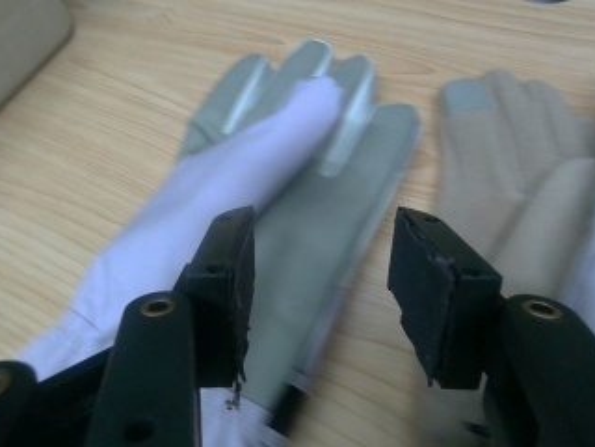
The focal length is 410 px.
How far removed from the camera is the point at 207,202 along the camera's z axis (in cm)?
14.4

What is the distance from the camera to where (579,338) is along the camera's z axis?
6.3 centimetres

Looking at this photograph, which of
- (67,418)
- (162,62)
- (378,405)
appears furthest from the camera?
(162,62)

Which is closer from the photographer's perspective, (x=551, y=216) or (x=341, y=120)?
(x=551, y=216)

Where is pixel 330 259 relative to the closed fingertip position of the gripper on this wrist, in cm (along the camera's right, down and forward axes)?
(0.8, 0.8, 5.0)

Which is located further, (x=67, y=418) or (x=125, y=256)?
(x=125, y=256)

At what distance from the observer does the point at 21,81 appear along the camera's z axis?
0.883 ft

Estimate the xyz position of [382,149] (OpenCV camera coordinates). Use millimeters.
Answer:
(39, -34, 188)

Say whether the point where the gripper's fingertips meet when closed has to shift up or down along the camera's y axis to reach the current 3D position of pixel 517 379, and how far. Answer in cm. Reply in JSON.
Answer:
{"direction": "down", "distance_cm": 1.7}

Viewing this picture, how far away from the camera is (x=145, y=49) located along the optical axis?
10.95 inches

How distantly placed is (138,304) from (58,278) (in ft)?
0.514

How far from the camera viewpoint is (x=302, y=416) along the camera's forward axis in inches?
6.15

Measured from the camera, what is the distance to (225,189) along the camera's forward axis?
0.143 m

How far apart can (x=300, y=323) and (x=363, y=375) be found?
3.6 cm

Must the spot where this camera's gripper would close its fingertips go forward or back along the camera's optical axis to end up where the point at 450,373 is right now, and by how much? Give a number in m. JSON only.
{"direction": "back", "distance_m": 0.034}

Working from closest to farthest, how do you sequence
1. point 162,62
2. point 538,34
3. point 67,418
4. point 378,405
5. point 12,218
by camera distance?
point 67,418 < point 378,405 < point 12,218 < point 538,34 < point 162,62

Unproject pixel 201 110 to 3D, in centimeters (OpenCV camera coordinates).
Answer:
(-5.1, -5.9, 21.1)

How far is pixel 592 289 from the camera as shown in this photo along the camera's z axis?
132mm

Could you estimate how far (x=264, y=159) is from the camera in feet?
0.465

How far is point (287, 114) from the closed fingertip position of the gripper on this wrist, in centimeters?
5.8

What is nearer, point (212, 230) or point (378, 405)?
point (212, 230)

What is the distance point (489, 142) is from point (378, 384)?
0.390 ft

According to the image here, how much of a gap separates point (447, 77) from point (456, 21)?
2.00 inches

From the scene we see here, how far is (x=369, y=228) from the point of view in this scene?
0.175m

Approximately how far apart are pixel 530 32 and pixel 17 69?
0.328 m

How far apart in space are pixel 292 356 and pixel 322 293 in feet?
0.087

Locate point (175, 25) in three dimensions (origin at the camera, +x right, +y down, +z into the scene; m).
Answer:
(-0.088, -0.143, 0.288)
